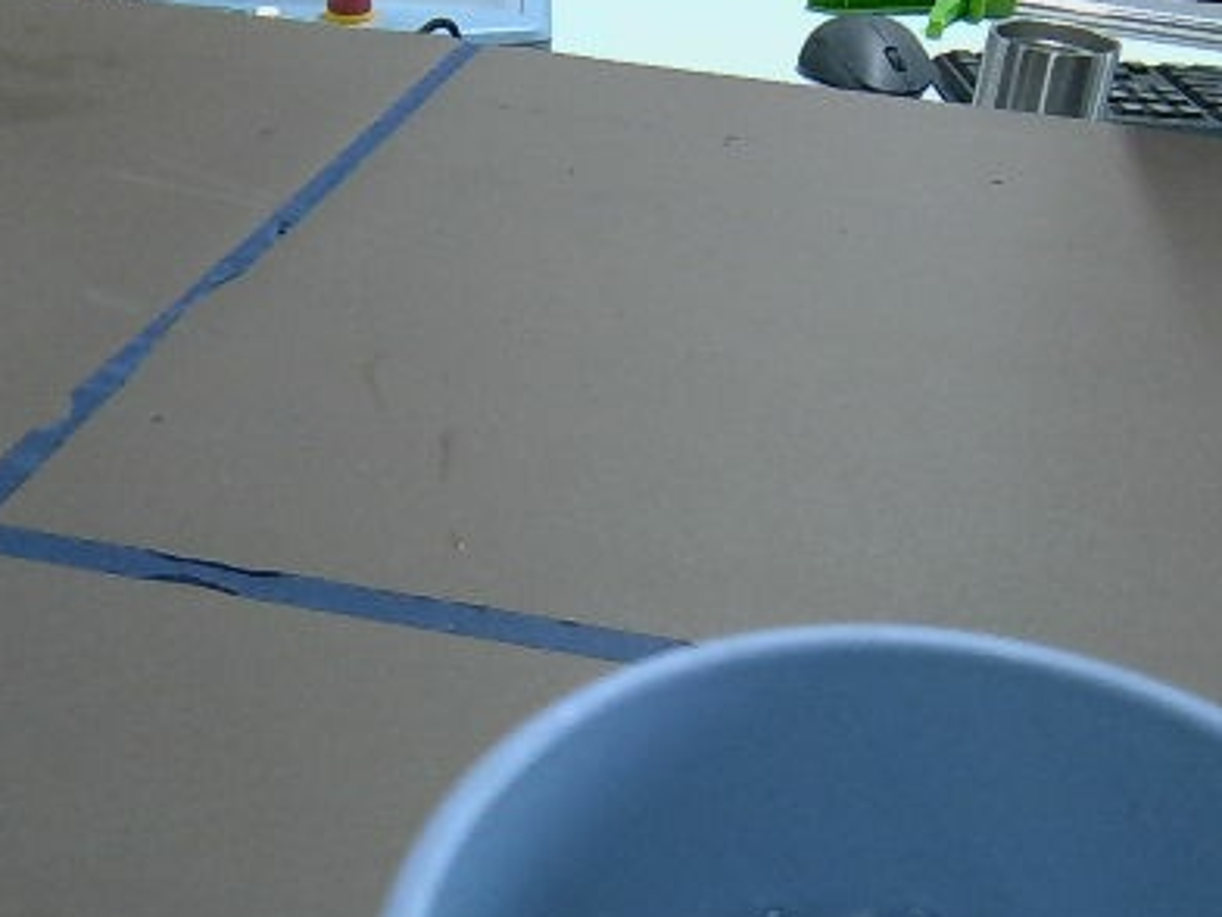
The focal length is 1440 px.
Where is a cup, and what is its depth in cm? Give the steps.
Position in the image: (1048, 67)
Edges: (984, 58), (1110, 75)
Size in the image = √((1110 - 984)² + (75 - 58)²) = 127 px
Real size ≈ 5.5 cm
Depth = focal length × real size / size in the image = 1440 × 5.5 / 127 = 62.4 cm
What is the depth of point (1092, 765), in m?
0.128
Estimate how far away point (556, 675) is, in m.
0.285
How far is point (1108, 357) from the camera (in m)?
0.420
